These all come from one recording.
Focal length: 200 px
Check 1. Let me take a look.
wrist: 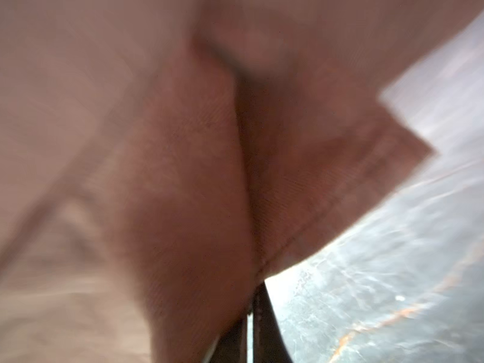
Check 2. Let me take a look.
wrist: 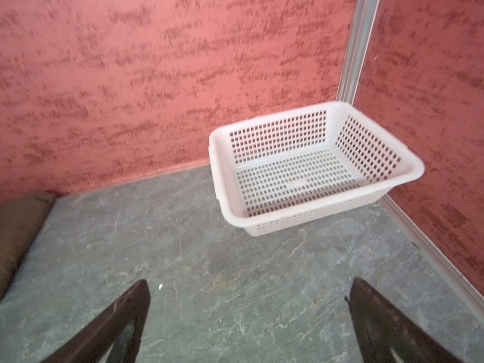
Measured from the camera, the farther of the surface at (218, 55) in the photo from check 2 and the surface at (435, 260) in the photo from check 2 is the surface at (218, 55) in the photo from check 2.
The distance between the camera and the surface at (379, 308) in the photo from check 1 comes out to 147 millimeters.
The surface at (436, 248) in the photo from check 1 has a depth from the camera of 125 millimeters.
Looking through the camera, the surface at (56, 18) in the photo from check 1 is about 108 millimeters away.
